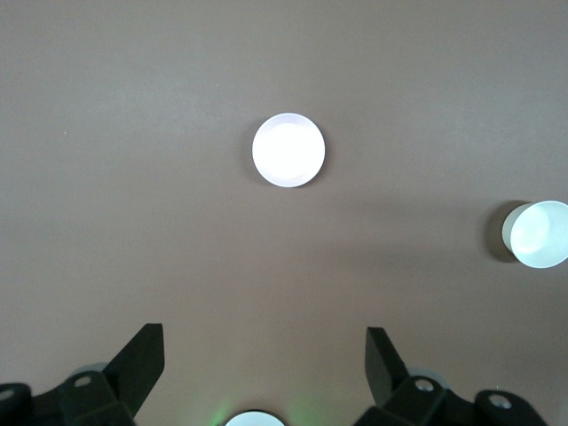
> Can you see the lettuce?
Nope.
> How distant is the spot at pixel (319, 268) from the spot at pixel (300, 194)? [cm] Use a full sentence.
The straight-line distance between the spot at pixel (300, 194) and the spot at pixel (319, 268) is 14.1 centimetres.
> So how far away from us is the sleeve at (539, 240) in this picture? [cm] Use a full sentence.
I'd need a view that shows the sleeve, and this one doesn't.
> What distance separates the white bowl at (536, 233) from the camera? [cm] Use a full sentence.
The image puts the white bowl at (536, 233) at a depth of 60.3 centimetres.
